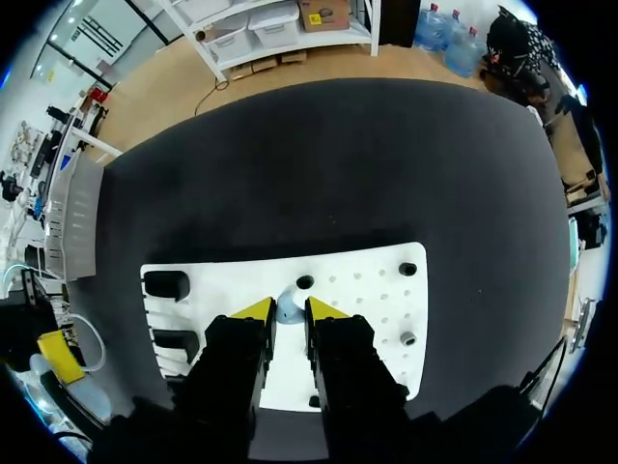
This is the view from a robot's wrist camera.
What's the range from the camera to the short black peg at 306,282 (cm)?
14.9 cm.
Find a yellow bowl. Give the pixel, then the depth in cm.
I can't find the yellow bowl in this picture.
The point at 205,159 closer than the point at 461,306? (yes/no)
No.
